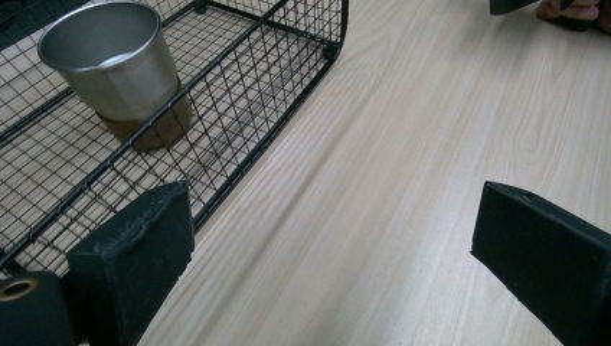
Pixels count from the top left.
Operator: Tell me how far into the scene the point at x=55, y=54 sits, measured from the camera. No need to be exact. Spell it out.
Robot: Eight inches.
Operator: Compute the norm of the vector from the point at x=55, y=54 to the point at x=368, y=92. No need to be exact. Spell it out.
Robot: Ten inches.
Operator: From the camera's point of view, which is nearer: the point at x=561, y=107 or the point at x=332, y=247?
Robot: The point at x=332, y=247.
